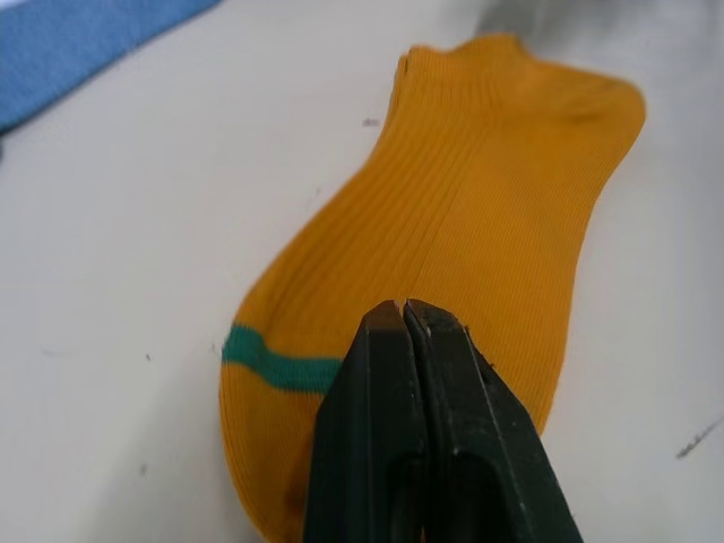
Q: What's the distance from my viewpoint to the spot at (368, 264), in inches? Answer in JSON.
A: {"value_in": 4.9}
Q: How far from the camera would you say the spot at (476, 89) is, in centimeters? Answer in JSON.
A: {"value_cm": 17.8}
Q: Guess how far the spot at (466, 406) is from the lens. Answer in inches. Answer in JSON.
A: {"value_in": 2.5}
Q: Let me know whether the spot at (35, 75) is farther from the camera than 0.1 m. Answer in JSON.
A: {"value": true}
